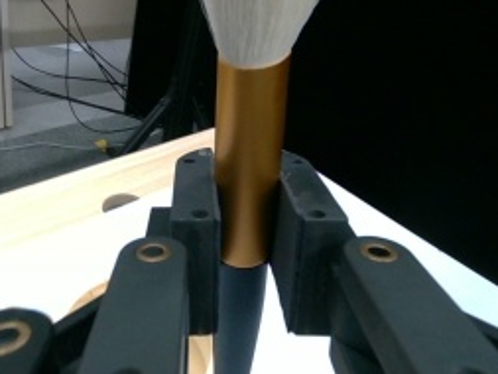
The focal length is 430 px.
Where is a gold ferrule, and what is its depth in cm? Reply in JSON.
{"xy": [252, 89], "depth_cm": 8.2}
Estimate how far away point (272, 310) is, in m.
0.369
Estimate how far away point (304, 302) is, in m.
0.081
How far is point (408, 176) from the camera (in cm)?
101.4
